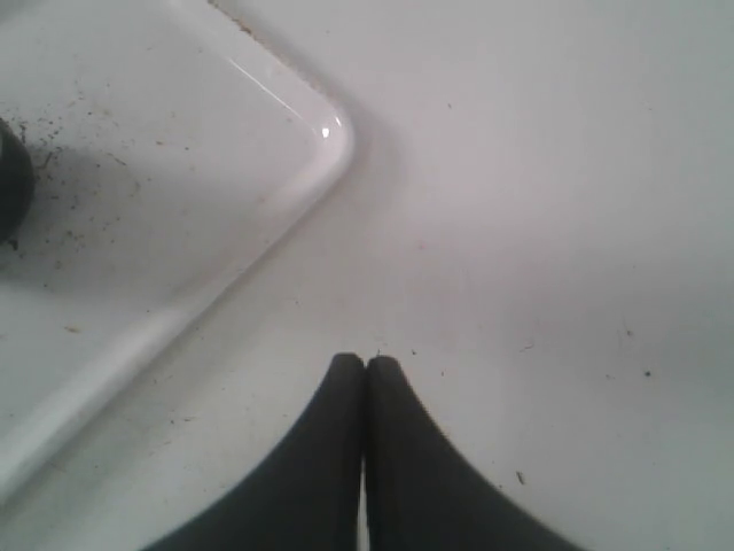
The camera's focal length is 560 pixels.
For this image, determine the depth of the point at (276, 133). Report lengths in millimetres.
272 millimetres
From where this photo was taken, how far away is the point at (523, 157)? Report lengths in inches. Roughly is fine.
11 inches
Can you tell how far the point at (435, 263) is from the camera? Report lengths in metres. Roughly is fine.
0.26 metres
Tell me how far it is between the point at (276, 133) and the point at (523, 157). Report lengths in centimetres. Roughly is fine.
12 centimetres
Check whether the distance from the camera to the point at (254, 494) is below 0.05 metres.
no
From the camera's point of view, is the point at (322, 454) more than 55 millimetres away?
yes
